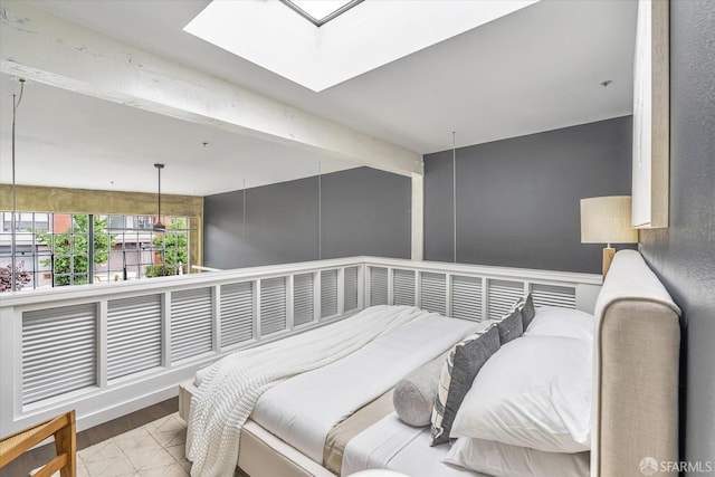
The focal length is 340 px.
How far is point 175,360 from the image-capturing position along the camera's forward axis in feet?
8.72

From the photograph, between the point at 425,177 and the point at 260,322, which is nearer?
the point at 260,322

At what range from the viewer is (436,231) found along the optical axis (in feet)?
15.0

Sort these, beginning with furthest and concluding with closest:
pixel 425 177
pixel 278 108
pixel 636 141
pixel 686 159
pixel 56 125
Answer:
pixel 425 177 → pixel 56 125 → pixel 278 108 → pixel 636 141 → pixel 686 159

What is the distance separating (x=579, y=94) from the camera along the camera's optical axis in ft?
8.82

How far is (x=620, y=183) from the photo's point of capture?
3.18m

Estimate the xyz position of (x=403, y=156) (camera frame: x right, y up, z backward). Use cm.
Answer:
(60, 105, -431)

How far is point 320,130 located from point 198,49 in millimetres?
1334

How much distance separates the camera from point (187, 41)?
1.93m

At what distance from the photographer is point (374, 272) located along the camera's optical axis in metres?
4.23

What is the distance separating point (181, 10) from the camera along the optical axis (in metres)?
1.67

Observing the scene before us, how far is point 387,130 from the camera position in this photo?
360cm

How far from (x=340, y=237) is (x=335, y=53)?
145 inches

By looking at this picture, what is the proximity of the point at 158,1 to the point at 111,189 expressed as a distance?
755 cm

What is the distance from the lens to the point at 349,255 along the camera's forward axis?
5.76m

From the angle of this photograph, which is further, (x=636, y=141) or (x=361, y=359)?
(x=361, y=359)

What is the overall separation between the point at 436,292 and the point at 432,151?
192 cm

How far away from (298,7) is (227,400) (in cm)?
246

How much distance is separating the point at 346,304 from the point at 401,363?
2.33 m

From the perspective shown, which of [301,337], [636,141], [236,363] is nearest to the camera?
[636,141]

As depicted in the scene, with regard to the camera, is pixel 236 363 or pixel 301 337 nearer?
pixel 236 363

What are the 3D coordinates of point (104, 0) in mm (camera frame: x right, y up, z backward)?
(-1195, 1123, -1584)

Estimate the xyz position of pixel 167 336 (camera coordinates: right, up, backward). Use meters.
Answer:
(-1.46, -0.75, -2.57)
